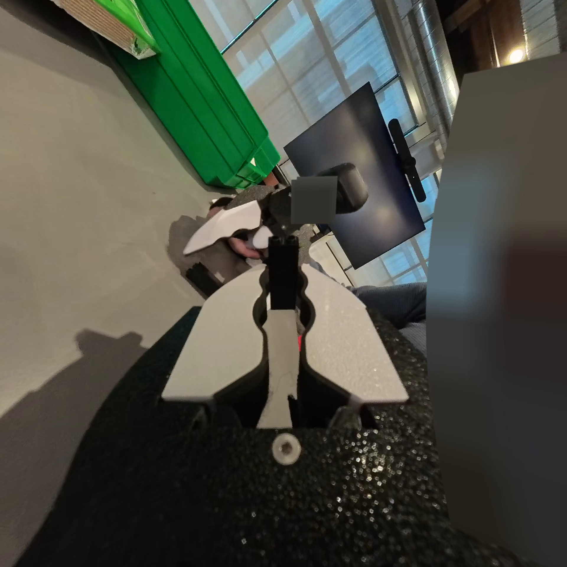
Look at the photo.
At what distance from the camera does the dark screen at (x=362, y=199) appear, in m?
The dark screen at (x=362, y=199) sits about 0.224 m away.
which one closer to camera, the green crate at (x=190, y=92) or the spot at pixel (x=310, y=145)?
Should be the green crate at (x=190, y=92).
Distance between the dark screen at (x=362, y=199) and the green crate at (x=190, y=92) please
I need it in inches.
Roughly 12.3 in in a straight line.
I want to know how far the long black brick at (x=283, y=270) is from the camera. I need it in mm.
Somewhere near 127 mm.
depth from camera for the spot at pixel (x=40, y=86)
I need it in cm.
About 17.8 cm.
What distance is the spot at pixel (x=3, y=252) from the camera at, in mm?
The depth is 104 mm.
